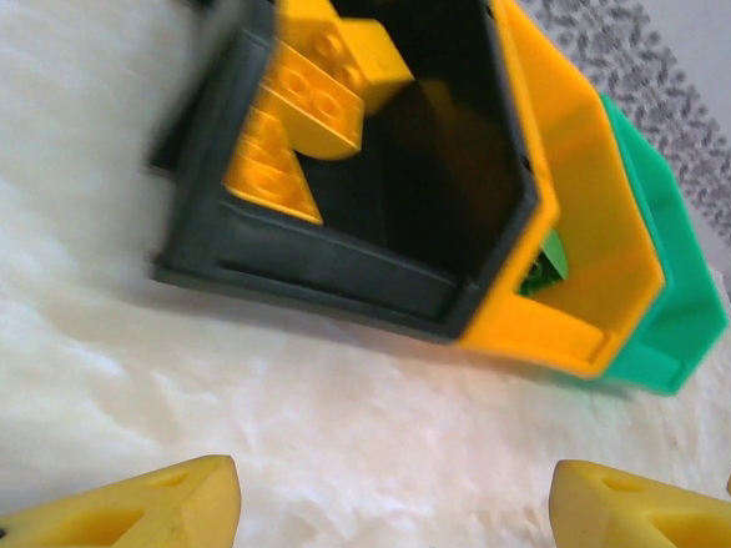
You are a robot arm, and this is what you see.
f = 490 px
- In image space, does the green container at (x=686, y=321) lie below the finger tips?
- No.
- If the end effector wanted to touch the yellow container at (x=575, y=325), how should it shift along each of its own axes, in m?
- Move the gripper 0.091 metres to the right, 0.046 metres down and 0.148 metres forward.
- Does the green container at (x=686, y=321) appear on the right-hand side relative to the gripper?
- yes
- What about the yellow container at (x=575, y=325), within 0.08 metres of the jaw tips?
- no
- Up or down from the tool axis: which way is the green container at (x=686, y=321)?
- In the gripper frame, pointing straight at the green container at (x=686, y=321) requires the gripper to move down.
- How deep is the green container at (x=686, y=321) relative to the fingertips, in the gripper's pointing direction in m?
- 0.245 metres ahead.
